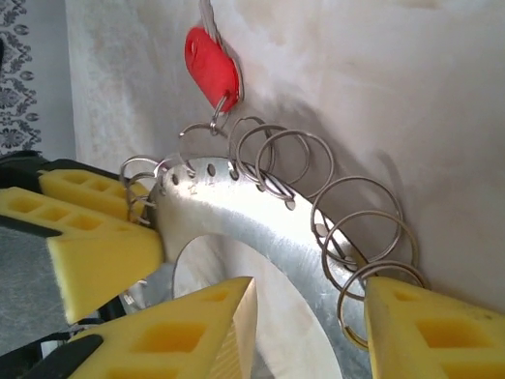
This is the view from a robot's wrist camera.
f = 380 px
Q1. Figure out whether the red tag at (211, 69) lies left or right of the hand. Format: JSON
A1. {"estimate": "left"}

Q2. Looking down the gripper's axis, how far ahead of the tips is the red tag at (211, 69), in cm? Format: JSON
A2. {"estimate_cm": 8.5}

